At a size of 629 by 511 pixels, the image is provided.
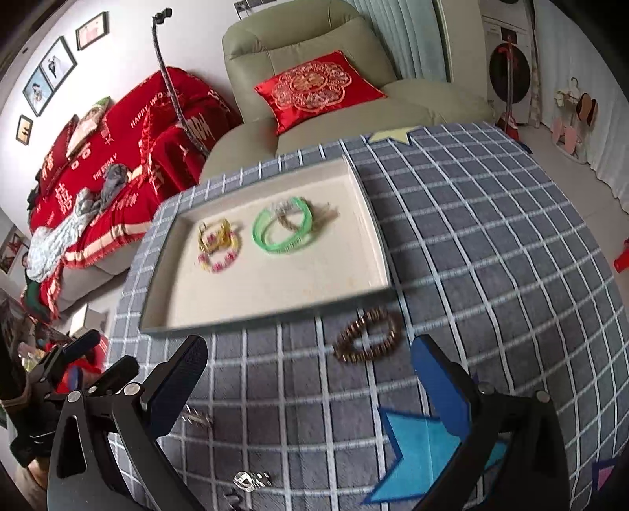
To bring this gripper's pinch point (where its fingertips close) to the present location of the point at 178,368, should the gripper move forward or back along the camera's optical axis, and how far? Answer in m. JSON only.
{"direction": "back", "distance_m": 0.050}

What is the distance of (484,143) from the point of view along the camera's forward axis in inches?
11.38

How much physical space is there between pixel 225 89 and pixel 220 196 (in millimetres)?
1377

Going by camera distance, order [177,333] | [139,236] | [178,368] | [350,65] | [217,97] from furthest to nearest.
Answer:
[217,97], [139,236], [350,65], [177,333], [178,368]

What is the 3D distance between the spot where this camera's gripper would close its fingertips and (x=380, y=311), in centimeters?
8.6

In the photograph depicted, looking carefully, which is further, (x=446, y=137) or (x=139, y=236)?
(x=139, y=236)

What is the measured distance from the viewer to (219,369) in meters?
0.219

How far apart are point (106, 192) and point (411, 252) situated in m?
1.626

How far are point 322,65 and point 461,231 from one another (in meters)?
0.920

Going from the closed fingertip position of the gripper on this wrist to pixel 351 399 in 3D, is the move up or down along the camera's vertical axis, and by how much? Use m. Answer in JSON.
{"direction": "down", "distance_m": 0.068}

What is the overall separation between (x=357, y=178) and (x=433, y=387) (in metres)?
0.243

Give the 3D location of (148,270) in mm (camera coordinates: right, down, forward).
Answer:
(-274, 4, 351)

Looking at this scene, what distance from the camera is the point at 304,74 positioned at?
2.348 ft

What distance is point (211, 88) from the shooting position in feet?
3.581

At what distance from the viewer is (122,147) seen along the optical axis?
3.553 feet

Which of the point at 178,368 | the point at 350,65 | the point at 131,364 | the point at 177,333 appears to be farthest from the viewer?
the point at 350,65

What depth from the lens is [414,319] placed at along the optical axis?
0.627 ft

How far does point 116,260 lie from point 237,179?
46.50 inches

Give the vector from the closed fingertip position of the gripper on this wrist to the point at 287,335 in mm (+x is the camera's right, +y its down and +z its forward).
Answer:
(-20, 26, 91)

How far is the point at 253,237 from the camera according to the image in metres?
0.282

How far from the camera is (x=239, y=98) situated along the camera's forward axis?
92.8 centimetres

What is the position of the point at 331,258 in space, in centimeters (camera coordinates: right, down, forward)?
(2.4, -1.1, 25.1)

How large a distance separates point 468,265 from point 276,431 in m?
0.234

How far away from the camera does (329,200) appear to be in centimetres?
30.3

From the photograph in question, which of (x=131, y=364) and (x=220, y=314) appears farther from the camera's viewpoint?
(x=220, y=314)

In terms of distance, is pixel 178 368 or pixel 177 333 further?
pixel 177 333

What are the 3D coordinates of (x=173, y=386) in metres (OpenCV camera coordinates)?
(-0.051, 0.045, 0.073)
